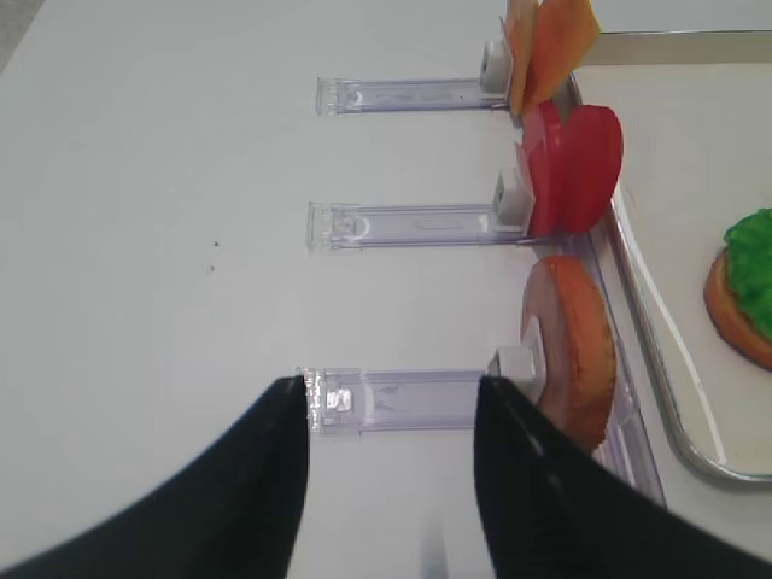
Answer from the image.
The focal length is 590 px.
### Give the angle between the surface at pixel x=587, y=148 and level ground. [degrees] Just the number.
50

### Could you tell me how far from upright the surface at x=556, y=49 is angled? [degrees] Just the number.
24

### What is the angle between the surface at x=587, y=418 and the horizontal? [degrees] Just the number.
66

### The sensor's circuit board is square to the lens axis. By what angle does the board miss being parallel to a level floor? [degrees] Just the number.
34

